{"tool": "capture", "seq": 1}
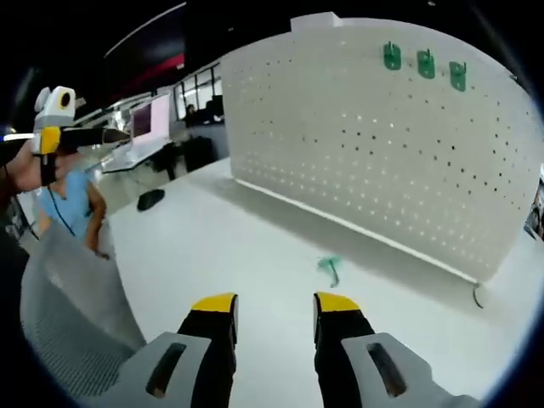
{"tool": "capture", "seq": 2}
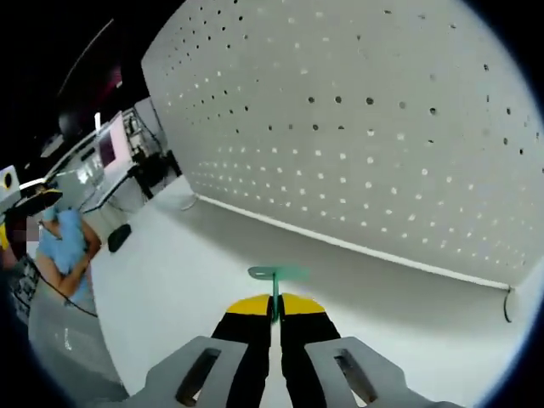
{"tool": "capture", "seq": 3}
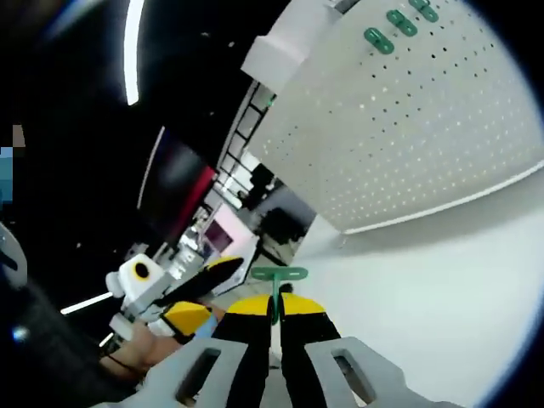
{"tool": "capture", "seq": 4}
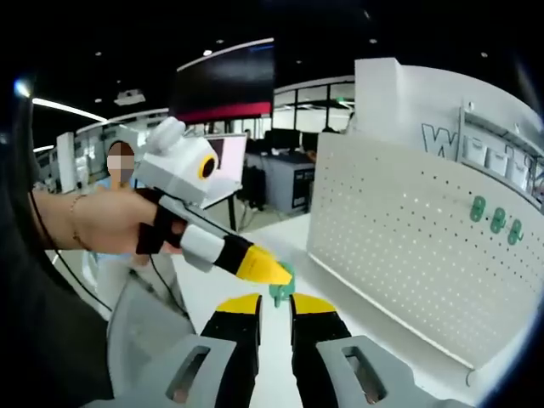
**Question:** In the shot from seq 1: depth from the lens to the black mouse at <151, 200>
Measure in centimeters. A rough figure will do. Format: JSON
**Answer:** {"answer_cm": 43}

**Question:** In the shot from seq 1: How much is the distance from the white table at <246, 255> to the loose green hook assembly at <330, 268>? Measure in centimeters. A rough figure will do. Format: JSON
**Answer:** {"answer_cm": 13}

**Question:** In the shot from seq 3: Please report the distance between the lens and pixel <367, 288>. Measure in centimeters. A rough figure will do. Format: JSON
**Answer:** {"answer_cm": 30}

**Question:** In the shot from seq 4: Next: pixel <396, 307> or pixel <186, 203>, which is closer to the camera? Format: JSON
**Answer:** {"answer": "pixel <186, 203>"}

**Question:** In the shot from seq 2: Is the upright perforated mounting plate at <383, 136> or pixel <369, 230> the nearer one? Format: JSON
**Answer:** {"answer": "upright perforated mounting plate at <383, 136>"}

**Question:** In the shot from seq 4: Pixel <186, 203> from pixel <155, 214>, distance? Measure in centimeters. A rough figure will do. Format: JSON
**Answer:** {"answer_cm": 4}

